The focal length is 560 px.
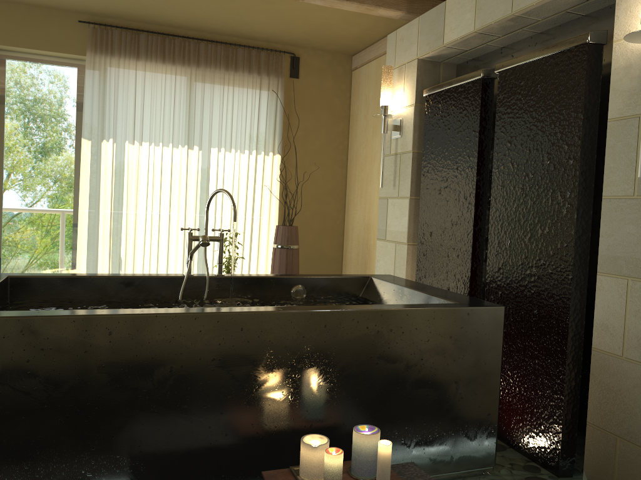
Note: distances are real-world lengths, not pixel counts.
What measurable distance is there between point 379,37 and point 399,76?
3.86 feet

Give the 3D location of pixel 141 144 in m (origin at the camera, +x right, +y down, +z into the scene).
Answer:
(-1.55, -0.75, 4.81)

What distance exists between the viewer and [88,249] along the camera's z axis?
15.5ft

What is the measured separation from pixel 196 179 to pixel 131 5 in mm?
1499

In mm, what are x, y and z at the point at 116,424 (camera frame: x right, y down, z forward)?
(-680, 645, 1852)

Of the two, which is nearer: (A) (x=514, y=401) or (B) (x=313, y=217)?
(A) (x=514, y=401)

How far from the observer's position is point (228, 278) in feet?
9.66

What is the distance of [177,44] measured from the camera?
487 cm

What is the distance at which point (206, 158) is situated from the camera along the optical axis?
198 inches

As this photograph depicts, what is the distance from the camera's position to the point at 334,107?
546 cm

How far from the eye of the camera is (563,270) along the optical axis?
8.02 ft

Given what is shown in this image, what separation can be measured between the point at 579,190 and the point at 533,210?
0.28m

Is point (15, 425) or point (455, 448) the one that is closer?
point (15, 425)

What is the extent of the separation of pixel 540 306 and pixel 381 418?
946 millimetres

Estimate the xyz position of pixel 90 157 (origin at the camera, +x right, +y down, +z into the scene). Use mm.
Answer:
(-1939, -628, 4677)

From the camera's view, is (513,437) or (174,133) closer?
(513,437)

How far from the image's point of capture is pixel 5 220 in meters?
4.67

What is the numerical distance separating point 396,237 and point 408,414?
176 cm

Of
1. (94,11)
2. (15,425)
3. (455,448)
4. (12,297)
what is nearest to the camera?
(15,425)

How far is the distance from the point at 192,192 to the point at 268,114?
1.02 m

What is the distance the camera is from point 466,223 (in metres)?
3.13

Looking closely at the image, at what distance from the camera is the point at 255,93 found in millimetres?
5129

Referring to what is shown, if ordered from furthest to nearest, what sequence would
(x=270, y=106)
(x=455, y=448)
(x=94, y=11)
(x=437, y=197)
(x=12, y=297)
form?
(x=270, y=106), (x=94, y=11), (x=437, y=197), (x=12, y=297), (x=455, y=448)
